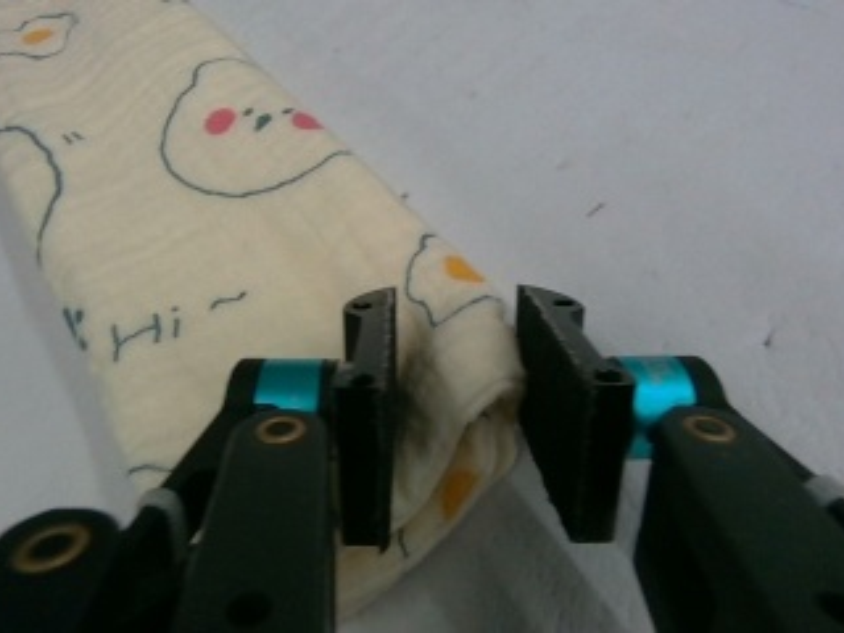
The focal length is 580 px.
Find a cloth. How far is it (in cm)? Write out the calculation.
Location: (214, 225)
Edges: (87, 354), (313, 117)
Size in pixels = √((313 − 87)² + (354 − 117)²) = 327 px
Physical size ≈ 7.2 cm
Depth = focal length × physical size / size in pixels = 580 × 7.2 / 327 = 12.8 cm
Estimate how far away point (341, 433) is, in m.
0.070
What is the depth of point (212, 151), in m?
0.140
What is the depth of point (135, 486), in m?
0.098
